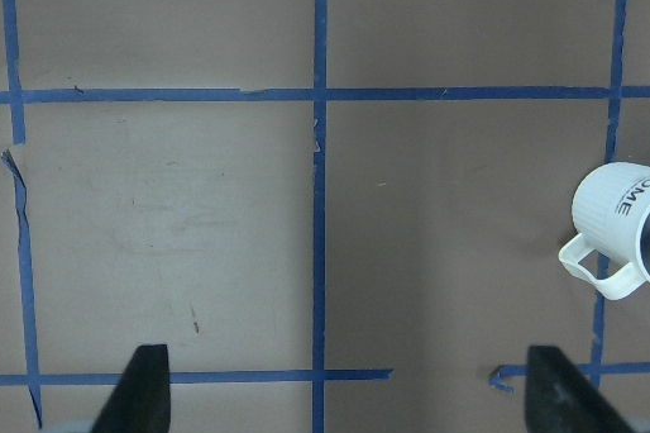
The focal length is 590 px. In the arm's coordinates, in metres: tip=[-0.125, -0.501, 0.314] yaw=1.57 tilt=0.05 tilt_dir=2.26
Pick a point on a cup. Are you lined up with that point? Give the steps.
Cup: at (636, 213)
Spot straight below the gripper: (302, 187)
Gap right in the image: about 0.224 m
Gap up in the image: about -0.011 m
Image right, in the arm's axes = (cos(yaw), sin(yaw)) = (cos(1.57), sin(1.57)) = (0.001, 1.000)
Image up, in the arm's axes = (-sin(yaw), cos(yaw)) = (-1.000, 0.001)
Move = gap right * image right + gap up * image up = 0.224 * (0.001, 1.000) + (-0.011) * (-1.000, 0.001) = (0.011, 0.224) m
New position = tip + move = (-0.125, -0.501) + (0.011, 0.224) = (-0.114, -0.277) m
Distance to move = sqrt(0.011^2 + 0.224^2) = 0.224 m
Lined up (within 0.02 m)? 0.224 >= 0.02, so no
